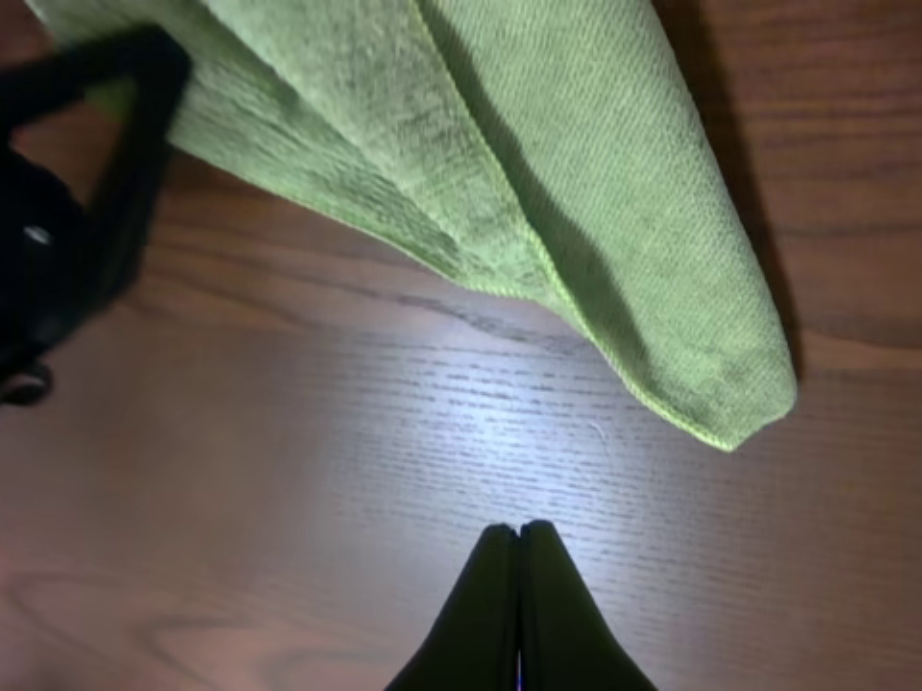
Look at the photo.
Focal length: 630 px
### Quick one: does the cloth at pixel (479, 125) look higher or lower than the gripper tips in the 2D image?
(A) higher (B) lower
A

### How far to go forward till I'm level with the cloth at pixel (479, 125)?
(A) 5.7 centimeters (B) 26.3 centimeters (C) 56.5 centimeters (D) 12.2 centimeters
D

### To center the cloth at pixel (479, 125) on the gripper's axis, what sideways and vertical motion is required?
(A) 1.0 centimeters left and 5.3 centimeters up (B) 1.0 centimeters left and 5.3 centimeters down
A

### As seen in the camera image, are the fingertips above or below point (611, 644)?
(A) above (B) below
A

